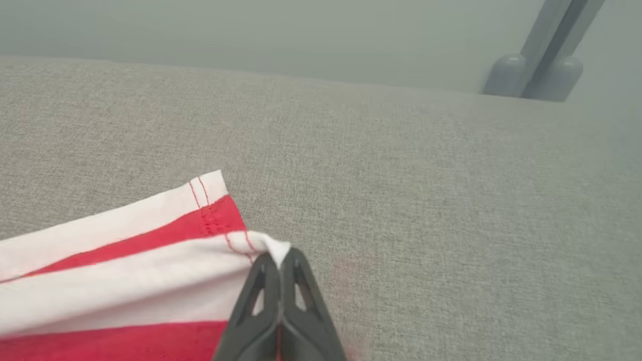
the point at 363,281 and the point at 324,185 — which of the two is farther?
the point at 324,185

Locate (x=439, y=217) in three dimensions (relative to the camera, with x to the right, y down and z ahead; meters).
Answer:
(0.057, 0.019, 0.200)

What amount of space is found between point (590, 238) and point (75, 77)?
32.7cm

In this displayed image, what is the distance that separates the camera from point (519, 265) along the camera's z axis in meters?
0.184

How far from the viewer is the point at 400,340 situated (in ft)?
0.510

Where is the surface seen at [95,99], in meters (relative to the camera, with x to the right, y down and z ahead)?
(-0.150, -0.054, 0.252)

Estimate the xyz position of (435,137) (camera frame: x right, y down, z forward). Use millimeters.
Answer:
(65, -24, 241)

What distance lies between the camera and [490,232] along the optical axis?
196mm

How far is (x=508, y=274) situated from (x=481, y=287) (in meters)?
0.015

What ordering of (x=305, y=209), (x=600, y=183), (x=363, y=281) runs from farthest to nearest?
(x=600, y=183) → (x=305, y=209) → (x=363, y=281)

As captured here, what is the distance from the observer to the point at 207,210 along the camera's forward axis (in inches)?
7.35

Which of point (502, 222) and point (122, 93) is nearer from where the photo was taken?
point (502, 222)

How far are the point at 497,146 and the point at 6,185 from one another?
27.5 cm

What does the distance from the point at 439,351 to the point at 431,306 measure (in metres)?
0.019

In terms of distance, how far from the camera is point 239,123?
24.1 centimetres

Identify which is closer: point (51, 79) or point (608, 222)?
point (608, 222)

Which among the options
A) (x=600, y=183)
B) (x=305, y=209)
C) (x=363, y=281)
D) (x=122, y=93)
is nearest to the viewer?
(x=363, y=281)

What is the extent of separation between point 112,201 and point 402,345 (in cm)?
15.5

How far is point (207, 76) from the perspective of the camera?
0.276 meters

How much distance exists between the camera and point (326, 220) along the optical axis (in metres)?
0.193

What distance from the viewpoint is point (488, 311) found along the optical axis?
0.167 metres

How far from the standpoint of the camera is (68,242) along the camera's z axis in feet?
0.559

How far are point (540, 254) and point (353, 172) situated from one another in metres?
0.096
